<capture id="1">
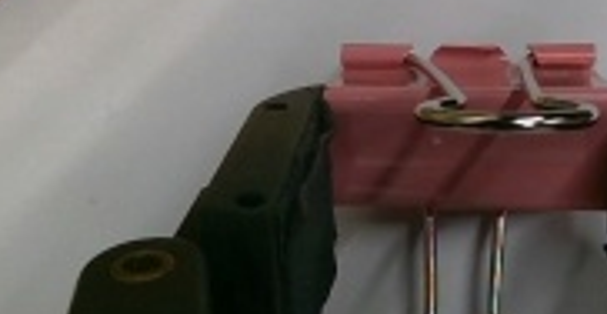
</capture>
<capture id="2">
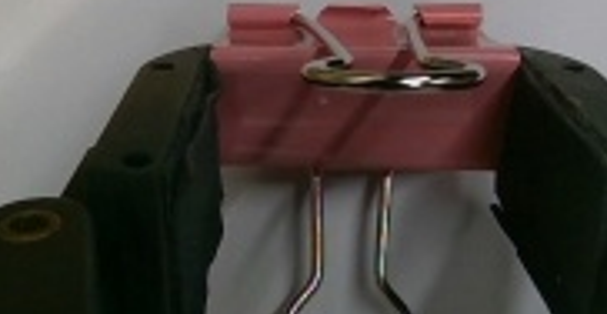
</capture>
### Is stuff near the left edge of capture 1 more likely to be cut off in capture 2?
yes

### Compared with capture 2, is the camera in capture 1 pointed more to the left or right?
left

